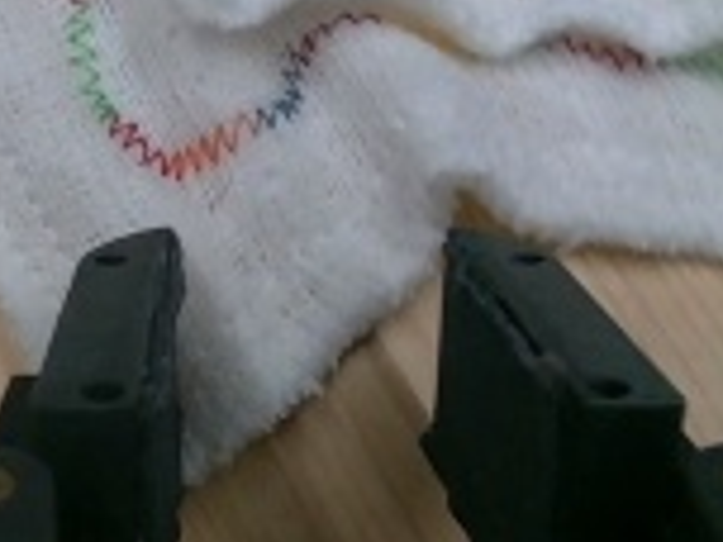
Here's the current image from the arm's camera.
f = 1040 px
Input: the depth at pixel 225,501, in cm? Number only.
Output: 10.8
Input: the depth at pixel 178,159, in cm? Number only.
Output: 12.1
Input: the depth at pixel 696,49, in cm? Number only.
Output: 13.4
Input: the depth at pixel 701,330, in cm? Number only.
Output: 12.4
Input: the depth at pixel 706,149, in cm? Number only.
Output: 13.0
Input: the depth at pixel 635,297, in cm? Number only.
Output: 12.4
